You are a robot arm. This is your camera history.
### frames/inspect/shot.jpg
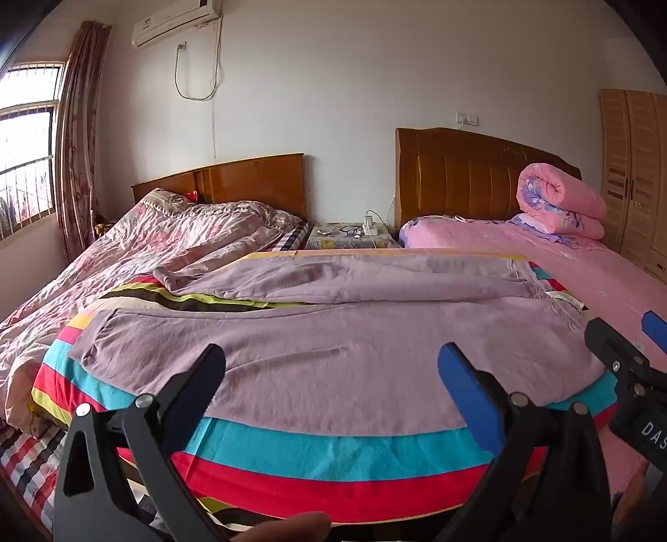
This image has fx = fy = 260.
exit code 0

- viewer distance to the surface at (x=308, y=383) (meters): 0.29
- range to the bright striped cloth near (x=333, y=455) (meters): 0.21
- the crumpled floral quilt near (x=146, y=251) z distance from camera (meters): 1.25
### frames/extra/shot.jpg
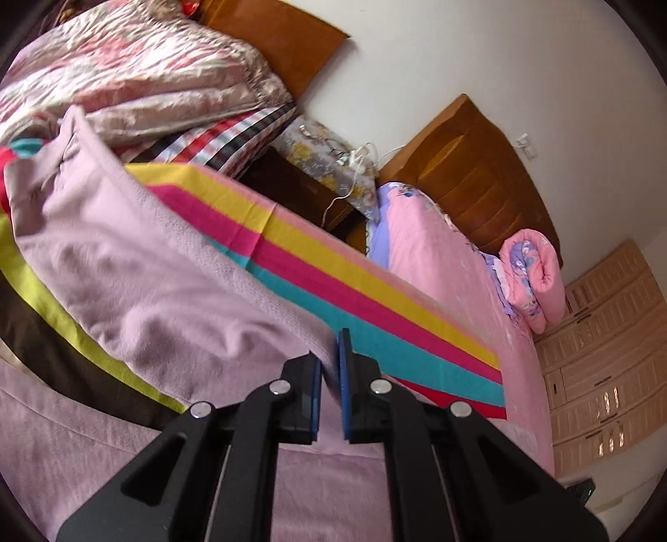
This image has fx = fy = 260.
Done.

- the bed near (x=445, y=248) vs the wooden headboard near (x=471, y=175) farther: wooden headboard
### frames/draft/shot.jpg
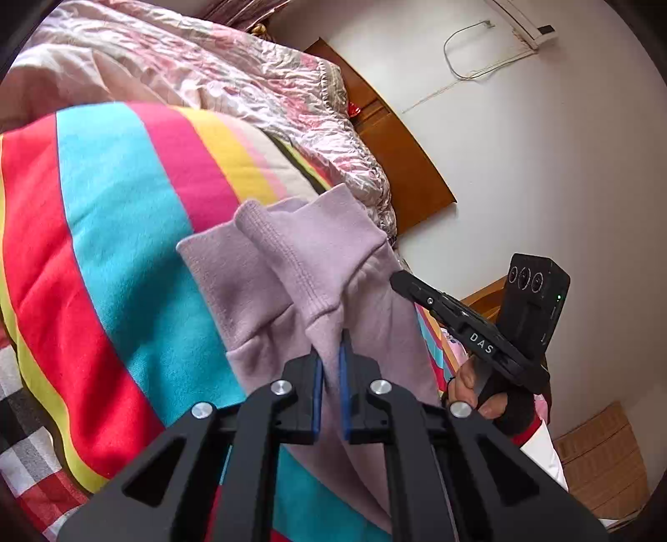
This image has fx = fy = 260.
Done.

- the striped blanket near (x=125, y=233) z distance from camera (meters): 0.10
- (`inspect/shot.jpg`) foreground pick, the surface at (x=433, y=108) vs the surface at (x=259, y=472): surface at (x=259, y=472)
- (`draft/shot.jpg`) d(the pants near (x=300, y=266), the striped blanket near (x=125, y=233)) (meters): 0.10
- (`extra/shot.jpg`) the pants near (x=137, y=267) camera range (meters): 0.18
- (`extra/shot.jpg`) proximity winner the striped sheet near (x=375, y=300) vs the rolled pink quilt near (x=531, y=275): striped sheet
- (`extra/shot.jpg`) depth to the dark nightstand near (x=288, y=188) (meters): 1.10
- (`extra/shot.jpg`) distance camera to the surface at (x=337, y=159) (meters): 1.08
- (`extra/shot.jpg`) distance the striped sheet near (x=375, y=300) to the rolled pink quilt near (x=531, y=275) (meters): 1.38
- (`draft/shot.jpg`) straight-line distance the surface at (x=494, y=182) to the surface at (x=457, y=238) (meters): 0.46
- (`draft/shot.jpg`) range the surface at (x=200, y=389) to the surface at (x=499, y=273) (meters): 1.86
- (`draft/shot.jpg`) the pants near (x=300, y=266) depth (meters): 0.14
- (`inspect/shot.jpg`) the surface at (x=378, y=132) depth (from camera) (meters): 1.53
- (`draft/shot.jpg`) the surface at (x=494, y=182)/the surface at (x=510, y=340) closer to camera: surface at (x=510, y=340)
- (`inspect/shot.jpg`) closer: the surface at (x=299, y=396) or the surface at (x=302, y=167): surface at (x=299, y=396)
